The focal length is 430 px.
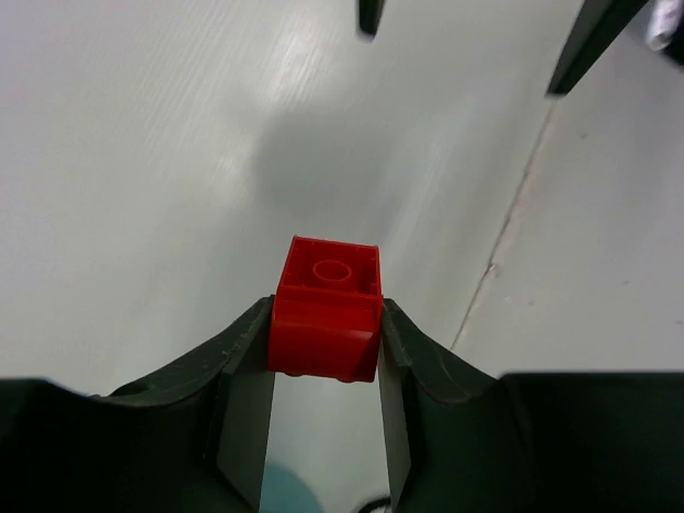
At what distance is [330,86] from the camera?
0.373m

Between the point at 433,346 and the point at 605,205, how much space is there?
1.396ft

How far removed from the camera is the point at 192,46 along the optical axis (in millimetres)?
348

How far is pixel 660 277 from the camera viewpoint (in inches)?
17.81

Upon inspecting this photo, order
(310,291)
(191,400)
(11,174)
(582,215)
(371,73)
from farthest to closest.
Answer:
(582,215), (371,73), (11,174), (310,291), (191,400)

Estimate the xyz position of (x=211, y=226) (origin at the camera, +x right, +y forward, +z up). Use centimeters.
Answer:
(-10.8, 35.4, 2.5)

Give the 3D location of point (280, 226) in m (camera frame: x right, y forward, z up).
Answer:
(-0.053, 0.366, 0.026)

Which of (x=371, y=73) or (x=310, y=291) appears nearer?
(x=310, y=291)

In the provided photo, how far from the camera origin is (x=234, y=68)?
1.166 feet

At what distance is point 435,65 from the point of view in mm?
394

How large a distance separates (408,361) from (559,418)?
0.057 meters

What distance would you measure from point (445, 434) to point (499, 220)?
39.2 cm

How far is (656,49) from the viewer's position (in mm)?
444

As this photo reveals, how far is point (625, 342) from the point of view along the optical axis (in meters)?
0.444

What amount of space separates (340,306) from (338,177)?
258 mm

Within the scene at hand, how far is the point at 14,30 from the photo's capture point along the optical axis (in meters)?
0.321

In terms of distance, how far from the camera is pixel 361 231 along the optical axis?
1.253 ft

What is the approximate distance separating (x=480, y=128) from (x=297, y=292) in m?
0.337

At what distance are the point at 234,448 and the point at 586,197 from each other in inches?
17.61

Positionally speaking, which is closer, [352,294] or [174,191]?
[352,294]

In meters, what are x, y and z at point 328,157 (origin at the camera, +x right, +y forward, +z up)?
(-0.012, 0.374, 0.086)

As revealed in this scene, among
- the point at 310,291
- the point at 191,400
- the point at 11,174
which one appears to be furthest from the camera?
the point at 11,174
